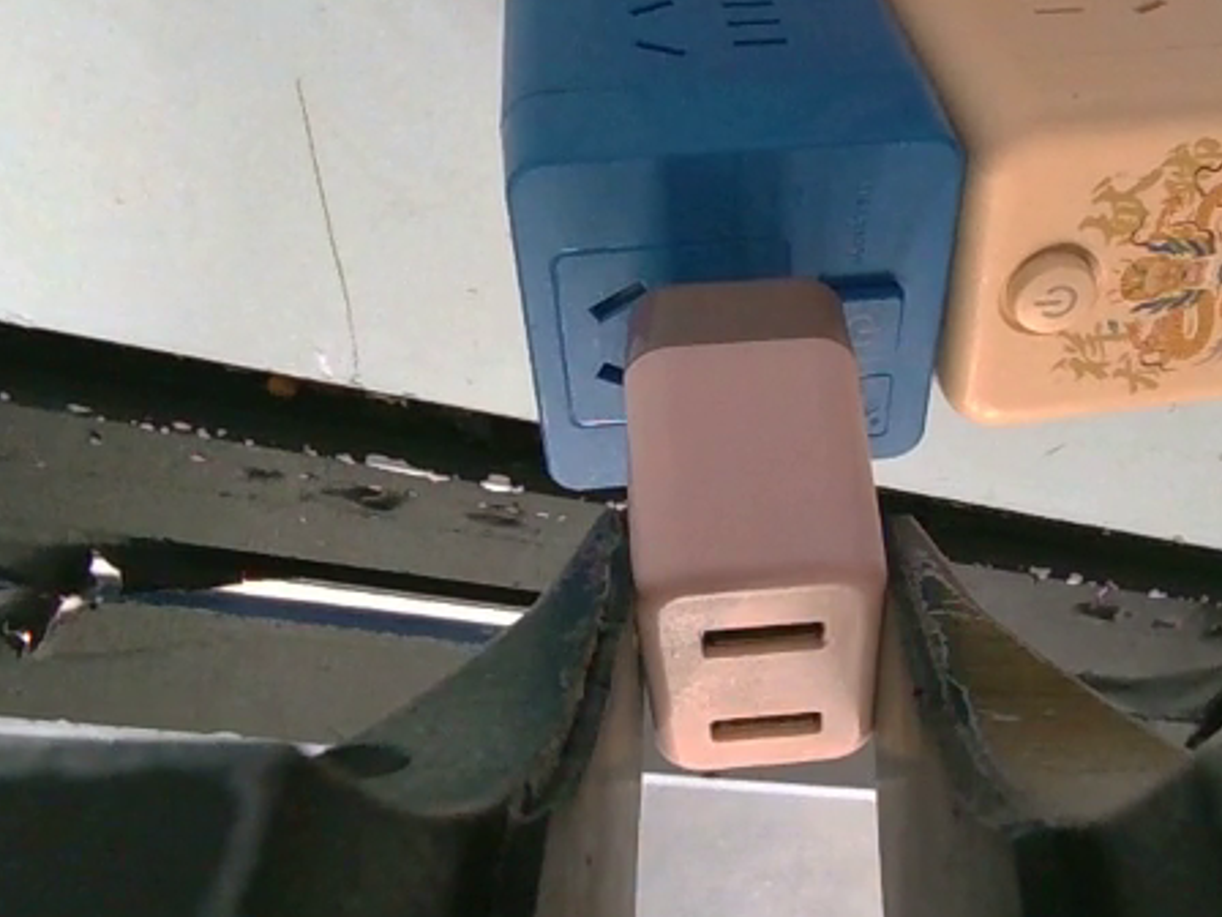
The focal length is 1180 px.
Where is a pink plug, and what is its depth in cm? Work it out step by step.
Location: (756, 459)
Edge pixels: (736, 281), (774, 765)
Apparent size = √((774 - 736)² + (765 - 281)²) = 485 px
True size ≈ 5.4 cm
Distance from the camera = focal length · true size / apparent size = 1180 · 5.4 / 485 = 13.1 cm
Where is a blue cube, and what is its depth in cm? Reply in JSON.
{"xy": [718, 91], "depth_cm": 15.0}
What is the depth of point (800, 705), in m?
0.123
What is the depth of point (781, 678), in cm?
11.9
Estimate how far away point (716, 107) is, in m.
0.147
